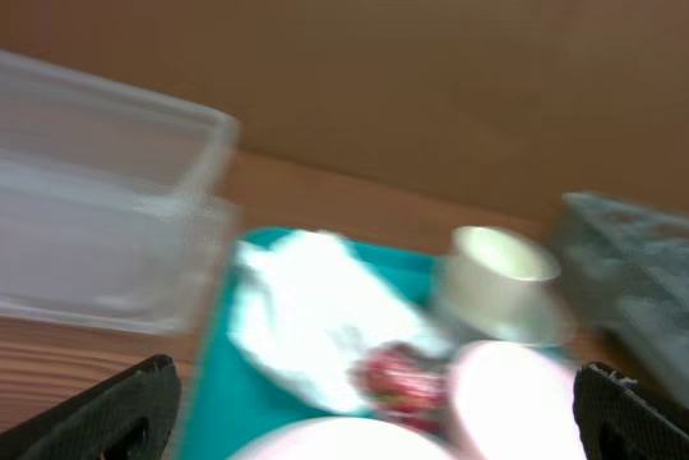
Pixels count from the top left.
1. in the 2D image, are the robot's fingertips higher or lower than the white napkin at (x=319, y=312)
lower
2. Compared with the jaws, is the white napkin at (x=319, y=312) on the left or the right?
left
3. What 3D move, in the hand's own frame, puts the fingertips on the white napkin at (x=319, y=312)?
4.4 centimeters to the left, 11.8 centimeters down and 18.0 centimeters forward
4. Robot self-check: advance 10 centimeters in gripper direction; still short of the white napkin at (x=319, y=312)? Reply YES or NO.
YES
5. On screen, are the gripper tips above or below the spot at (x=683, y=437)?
above
